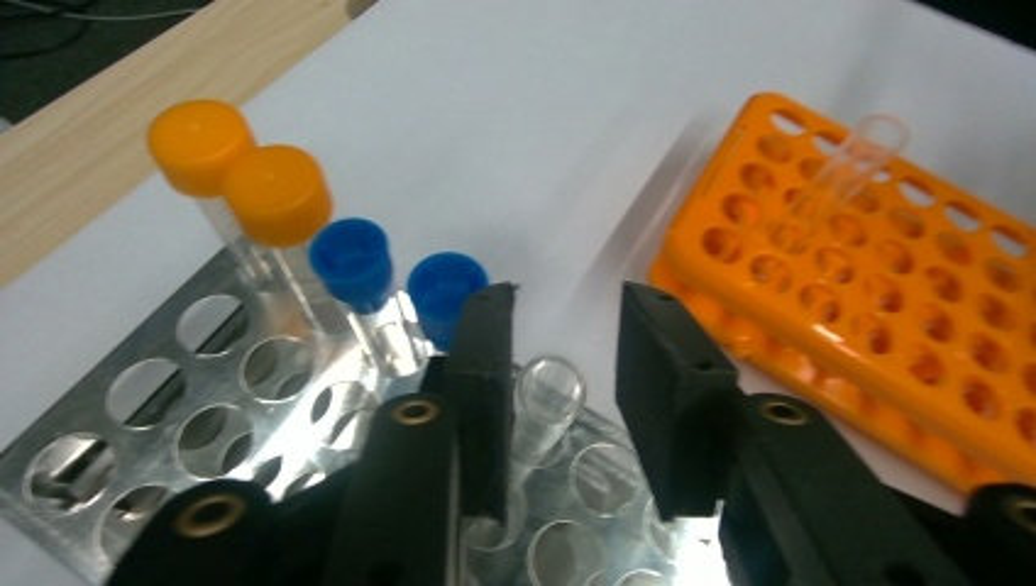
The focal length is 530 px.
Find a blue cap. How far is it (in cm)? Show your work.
Location: (350, 260)
Endpoints: (343, 222), (360, 310)
Size in the image = sqrt((360 - 343)^2 + (310 - 222)^2) = 90 px
Actual size: about 1.9 cm
Depth = focal length * actual size / size in the image = 530 * 1.9 / 90 = 11.2 cm
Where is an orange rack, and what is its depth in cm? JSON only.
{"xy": [883, 318], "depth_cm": 21.2}
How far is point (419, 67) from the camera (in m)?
0.31
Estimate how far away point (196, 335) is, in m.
0.15
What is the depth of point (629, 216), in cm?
28.0
